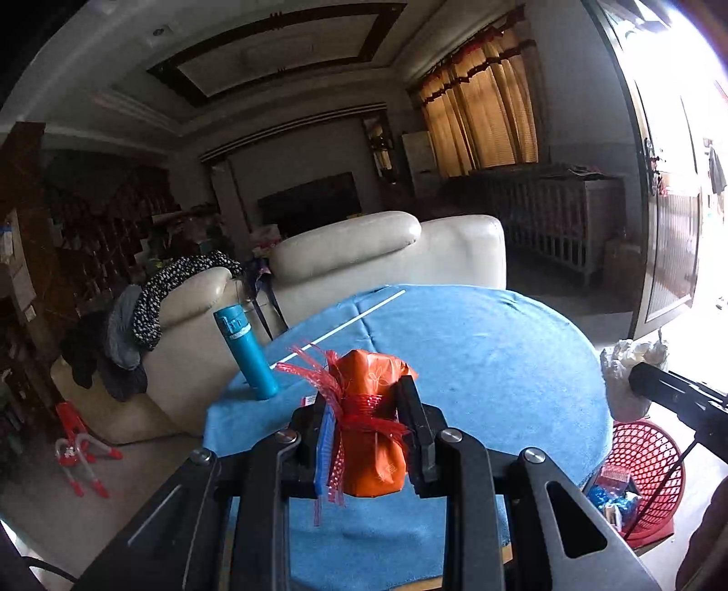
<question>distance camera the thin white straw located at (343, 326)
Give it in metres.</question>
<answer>0.780</answer>
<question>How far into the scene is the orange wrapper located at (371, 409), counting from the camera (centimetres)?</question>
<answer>10.6</answer>
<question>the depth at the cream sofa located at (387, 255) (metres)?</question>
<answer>0.900</answer>
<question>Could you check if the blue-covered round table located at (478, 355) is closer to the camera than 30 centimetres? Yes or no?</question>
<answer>No.</answer>
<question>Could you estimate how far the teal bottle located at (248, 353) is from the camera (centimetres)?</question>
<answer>52.5</answer>
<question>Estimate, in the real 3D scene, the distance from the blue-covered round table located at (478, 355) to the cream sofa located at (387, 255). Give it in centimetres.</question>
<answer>48.9</answer>
